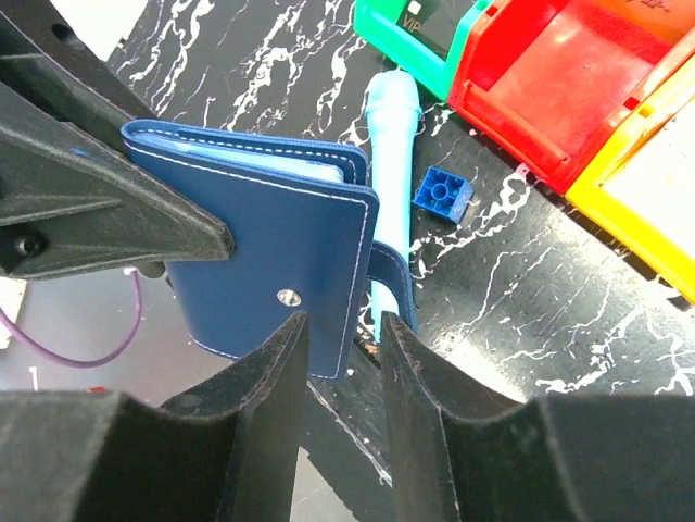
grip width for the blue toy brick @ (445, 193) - 4.2 cm
